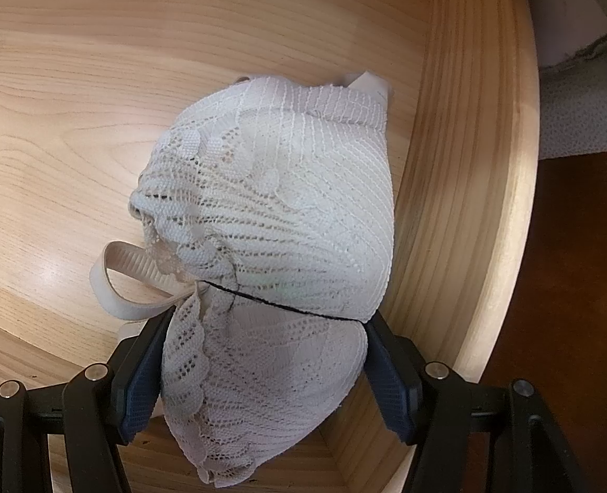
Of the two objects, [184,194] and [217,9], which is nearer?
[184,194]

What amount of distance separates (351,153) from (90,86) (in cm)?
13.6

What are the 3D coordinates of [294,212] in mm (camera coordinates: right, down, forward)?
(-2, -9, 82)

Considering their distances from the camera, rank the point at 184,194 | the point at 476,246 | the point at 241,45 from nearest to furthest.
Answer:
the point at 184,194
the point at 476,246
the point at 241,45

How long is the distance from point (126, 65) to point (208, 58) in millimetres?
43

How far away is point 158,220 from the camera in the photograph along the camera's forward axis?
7.5 cm

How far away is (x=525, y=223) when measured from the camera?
0.300ft

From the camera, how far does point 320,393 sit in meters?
0.090

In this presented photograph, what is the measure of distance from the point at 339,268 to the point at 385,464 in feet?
0.321

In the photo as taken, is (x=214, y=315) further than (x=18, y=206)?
No

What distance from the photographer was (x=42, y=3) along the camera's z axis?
4.00 inches

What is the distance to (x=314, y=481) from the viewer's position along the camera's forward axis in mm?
129

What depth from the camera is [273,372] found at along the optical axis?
84 mm

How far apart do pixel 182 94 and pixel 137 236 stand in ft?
0.237

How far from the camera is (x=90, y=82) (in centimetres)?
12.2

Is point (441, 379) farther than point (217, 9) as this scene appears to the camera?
No

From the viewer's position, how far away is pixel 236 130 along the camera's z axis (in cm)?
7.9

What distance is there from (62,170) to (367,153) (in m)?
0.142

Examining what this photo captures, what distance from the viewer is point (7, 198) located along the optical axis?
0.384 ft

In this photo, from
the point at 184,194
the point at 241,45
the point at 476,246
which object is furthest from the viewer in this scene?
the point at 241,45

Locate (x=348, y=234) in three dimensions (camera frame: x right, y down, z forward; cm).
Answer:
(1.2, -0.3, 8.6)

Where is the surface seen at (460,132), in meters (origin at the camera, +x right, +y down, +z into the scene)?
(0.071, -0.049, 0.125)

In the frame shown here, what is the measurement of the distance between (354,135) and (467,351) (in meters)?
0.077
